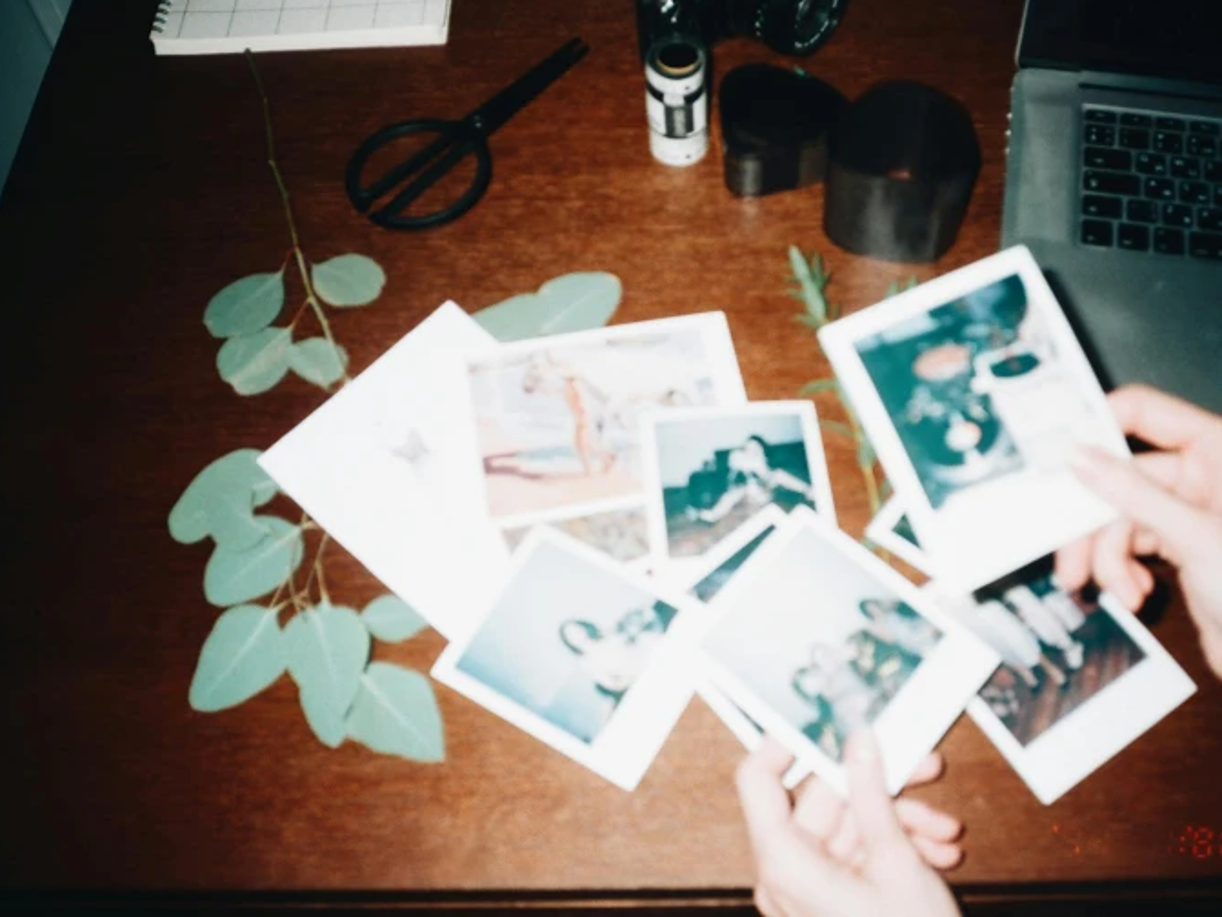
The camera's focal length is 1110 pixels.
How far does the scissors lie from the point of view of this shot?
0.595 m
